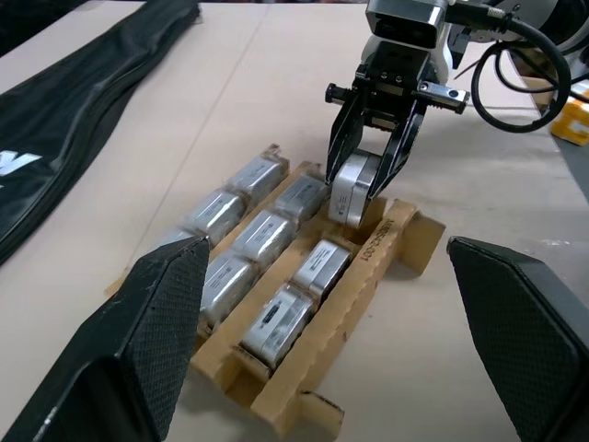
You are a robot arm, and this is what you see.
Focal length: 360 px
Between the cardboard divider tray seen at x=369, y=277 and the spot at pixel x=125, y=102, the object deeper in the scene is the spot at pixel x=125, y=102.
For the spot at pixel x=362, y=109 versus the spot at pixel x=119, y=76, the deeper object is the spot at pixel x=119, y=76.
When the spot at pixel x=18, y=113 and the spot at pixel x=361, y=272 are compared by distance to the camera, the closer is the spot at pixel x=361, y=272.
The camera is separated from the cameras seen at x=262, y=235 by 24cm.
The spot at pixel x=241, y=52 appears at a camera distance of 53cm.
